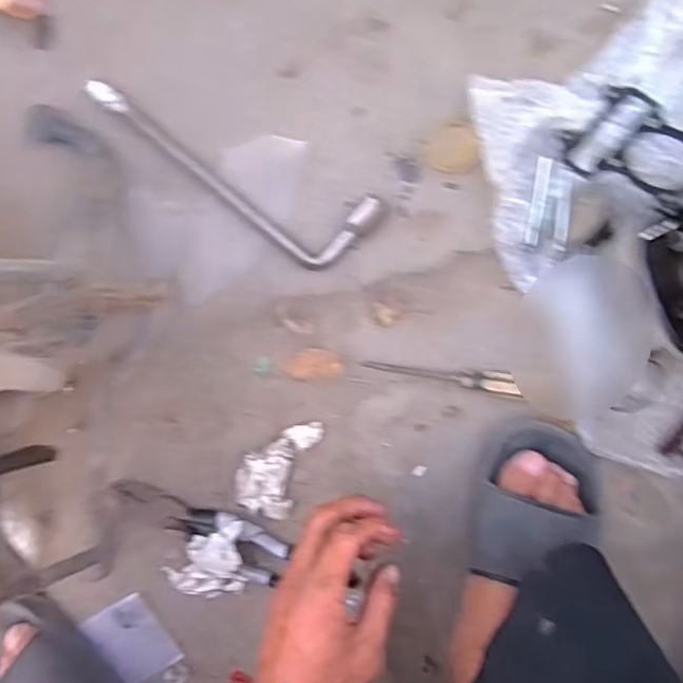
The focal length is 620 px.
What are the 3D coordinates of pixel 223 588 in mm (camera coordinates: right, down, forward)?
(-103, 216, 533)

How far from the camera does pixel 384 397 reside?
0.538 m

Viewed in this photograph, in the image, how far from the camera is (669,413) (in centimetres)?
50.6

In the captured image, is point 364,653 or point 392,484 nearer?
point 364,653

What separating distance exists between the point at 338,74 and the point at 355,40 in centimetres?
2.8

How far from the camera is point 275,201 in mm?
512

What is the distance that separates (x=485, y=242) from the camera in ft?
1.646

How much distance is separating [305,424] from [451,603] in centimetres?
20.4

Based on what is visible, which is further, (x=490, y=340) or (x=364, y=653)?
(x=490, y=340)

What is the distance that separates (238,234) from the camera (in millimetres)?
514

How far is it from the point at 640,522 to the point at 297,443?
0.300 metres

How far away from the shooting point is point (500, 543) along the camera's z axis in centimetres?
48.5

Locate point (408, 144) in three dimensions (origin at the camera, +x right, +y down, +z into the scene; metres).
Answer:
(0.054, -0.160, 0.505)

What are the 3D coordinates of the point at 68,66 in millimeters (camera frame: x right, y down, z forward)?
(-235, -236, 530)

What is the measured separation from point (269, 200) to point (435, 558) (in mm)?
346

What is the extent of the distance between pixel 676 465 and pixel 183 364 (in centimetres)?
42.4

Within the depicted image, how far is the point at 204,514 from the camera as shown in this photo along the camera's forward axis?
0.558m

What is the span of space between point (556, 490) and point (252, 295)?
297 mm

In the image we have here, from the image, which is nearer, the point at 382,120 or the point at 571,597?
the point at 571,597

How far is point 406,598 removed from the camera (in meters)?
0.564

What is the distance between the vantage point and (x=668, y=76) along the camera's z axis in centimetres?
47.0
